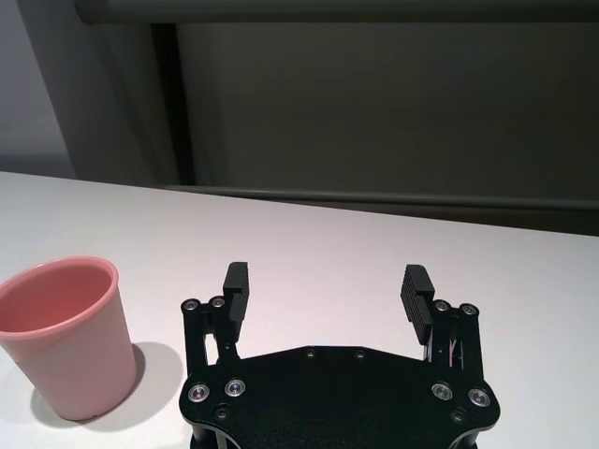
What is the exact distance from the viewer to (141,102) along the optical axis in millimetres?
822

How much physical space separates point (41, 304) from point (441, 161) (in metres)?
0.870

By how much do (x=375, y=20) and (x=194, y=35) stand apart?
0.437 metres

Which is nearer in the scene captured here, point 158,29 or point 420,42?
point 420,42

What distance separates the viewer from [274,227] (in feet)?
1.412

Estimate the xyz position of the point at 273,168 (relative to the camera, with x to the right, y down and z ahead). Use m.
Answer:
(-0.073, -0.156, 0.965)

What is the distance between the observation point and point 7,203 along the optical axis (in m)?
0.487

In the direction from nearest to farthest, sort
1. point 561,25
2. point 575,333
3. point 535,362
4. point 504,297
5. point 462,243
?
point 535,362 → point 575,333 → point 504,297 → point 462,243 → point 561,25

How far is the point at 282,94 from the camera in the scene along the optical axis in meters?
0.862

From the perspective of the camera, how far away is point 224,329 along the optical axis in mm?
137

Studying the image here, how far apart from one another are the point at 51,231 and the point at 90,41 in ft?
1.328

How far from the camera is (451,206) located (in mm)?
783

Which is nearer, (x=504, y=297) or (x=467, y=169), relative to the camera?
(x=504, y=297)

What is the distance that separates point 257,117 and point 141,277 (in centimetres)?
63.2

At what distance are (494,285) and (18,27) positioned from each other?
681 millimetres

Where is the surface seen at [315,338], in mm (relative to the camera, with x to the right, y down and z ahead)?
(11, 86, 288)

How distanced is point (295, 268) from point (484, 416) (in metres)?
0.270

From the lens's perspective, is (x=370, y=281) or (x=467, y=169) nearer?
(x=370, y=281)

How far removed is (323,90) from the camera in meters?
0.847

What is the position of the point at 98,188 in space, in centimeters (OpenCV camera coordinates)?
(-29.2, -5.8, 52.7)

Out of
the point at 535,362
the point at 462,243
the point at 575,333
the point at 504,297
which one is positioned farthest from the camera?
the point at 462,243

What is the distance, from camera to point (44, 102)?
56.0cm

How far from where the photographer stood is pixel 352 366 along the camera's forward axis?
0.112 metres
